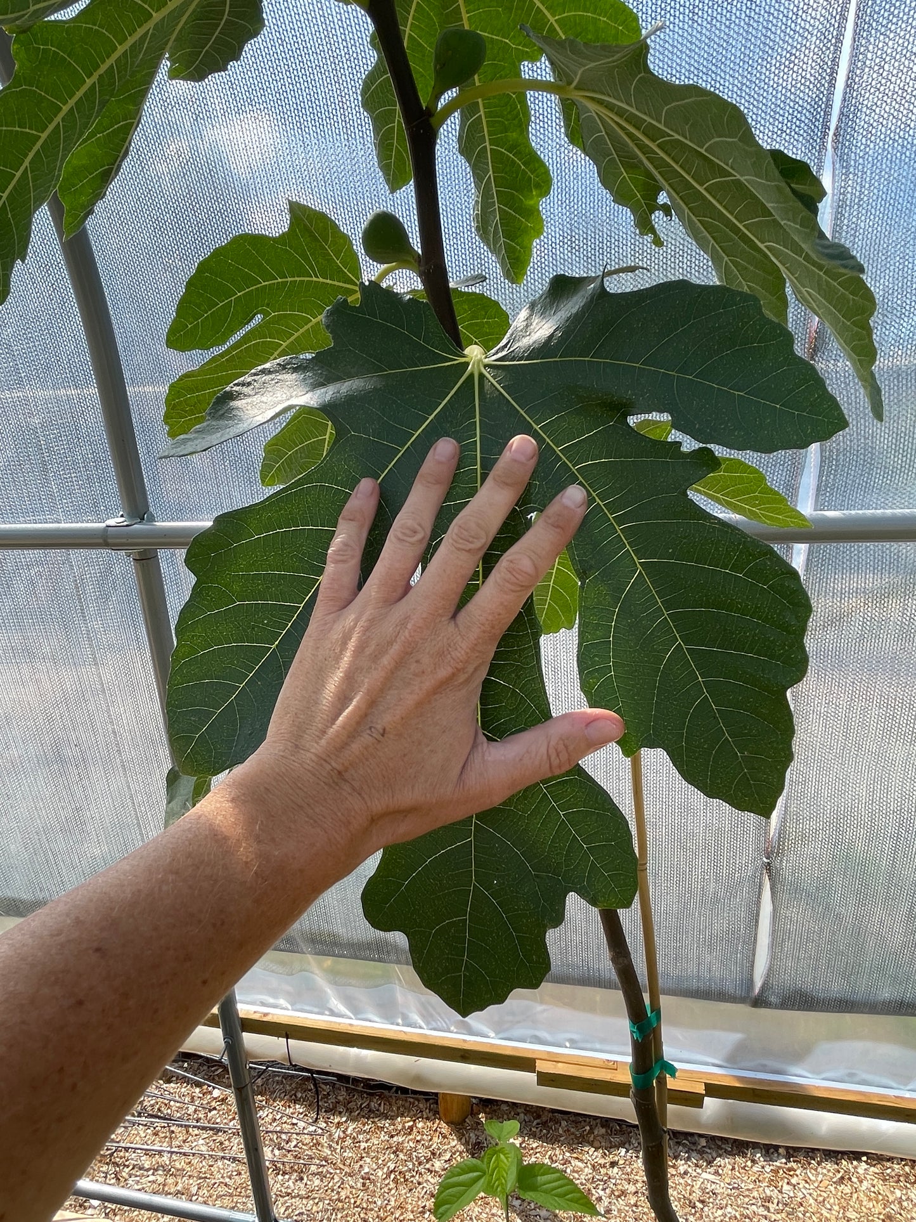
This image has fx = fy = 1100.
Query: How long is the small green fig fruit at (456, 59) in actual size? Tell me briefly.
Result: Around 0.034 m, longest side.
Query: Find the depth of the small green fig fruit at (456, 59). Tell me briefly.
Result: Close to 0.477 m.
